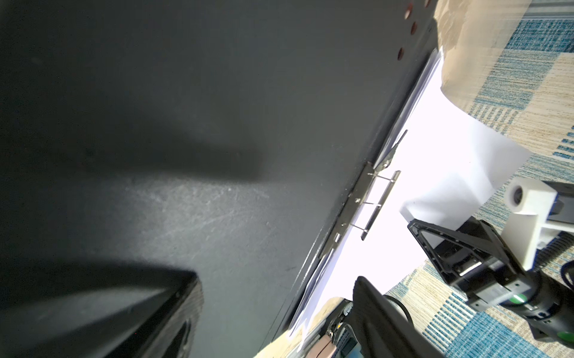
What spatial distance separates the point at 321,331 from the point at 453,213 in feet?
1.06

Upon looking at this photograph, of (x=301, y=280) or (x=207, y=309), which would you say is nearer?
(x=207, y=309)

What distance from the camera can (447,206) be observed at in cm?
26.3

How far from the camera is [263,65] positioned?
0.06 meters

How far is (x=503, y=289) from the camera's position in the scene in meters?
0.22

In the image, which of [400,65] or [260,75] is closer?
[260,75]

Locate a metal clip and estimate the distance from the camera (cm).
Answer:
(355, 199), 17.1 cm

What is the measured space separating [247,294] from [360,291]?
6.9 cm

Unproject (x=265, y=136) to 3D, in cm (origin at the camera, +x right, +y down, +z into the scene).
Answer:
(-0.5, -1.3, 7.4)

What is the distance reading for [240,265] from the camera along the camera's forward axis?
0.10m

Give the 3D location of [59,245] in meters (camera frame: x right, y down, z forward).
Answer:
(-0.053, 0.016, 0.048)

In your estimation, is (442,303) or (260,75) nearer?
(260,75)

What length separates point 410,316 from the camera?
667 millimetres

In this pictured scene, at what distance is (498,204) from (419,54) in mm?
647

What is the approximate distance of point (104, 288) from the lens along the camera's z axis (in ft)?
0.20

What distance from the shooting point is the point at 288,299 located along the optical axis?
6.97 inches

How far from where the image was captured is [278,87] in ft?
0.22

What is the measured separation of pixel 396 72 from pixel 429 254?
0.24 m
